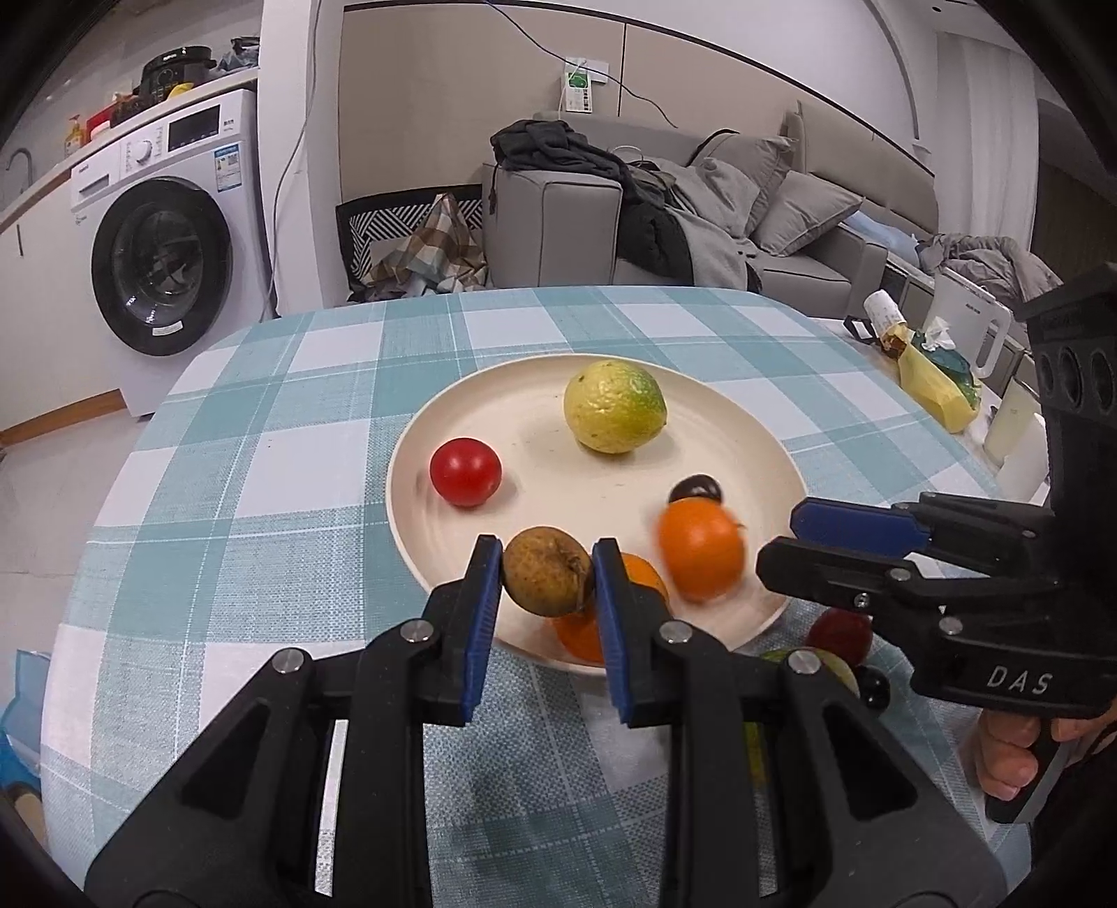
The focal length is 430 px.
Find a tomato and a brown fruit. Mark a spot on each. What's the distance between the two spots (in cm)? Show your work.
Tomato: pixel (463, 468), depth ~ 18.1 cm
Brown fruit: pixel (549, 572), depth ~ 10.8 cm
Offset in the image plane ~ 4.2 cm
Depth offset = 18.1 - 10.8 = 7.3 cm
Straight-line distance = sqrt(offset in the image plane**2 + depth offset**2) = sqrt(4.2**2 + 7.3**2) = 8.4 cm
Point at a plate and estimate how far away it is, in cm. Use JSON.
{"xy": [576, 489], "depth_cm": 20.8}
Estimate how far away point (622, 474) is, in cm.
21.9
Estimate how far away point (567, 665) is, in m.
0.116
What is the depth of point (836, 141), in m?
1.488
